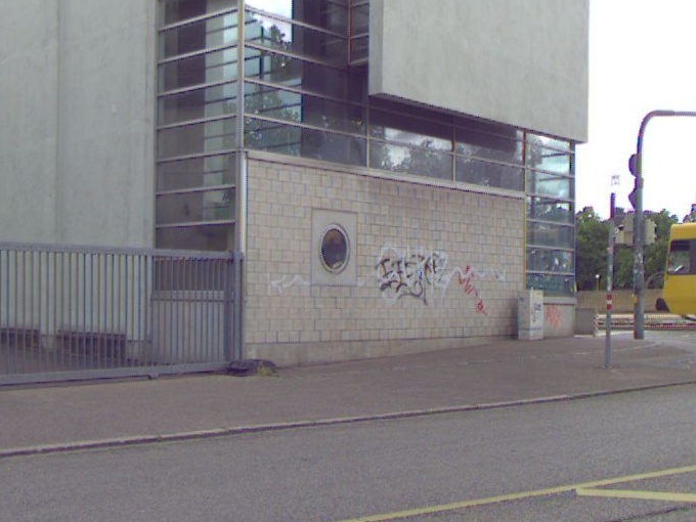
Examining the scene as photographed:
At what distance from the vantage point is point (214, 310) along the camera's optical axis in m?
17.6

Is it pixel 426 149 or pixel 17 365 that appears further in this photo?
pixel 426 149

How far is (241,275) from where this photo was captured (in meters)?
17.6

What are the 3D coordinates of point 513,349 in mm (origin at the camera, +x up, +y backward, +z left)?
(-1619, -19444, -3070)

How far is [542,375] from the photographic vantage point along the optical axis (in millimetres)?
15998

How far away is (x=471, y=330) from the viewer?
2317cm

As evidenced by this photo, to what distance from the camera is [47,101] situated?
20821 mm

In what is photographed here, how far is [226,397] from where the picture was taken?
41.3 feet

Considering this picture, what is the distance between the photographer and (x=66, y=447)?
9.05 m

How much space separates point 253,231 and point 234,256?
771 mm

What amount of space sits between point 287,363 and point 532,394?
188 inches

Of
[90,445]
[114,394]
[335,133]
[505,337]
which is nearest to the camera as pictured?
[90,445]

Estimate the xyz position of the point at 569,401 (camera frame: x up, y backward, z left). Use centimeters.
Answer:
(-167, -1276, -269)

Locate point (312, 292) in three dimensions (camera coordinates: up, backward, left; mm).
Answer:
(-575, -18998, 694)

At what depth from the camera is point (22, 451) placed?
888 centimetres

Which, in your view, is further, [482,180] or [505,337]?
[482,180]

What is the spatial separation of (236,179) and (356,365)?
3.76 m

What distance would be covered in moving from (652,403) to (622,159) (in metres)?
15.9

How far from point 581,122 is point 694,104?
22.4ft

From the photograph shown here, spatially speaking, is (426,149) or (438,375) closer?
(438,375)

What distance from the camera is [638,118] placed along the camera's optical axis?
27.4 meters

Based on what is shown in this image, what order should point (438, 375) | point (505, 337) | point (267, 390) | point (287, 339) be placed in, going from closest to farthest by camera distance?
point (267, 390), point (438, 375), point (287, 339), point (505, 337)

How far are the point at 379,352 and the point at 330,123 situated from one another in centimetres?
428
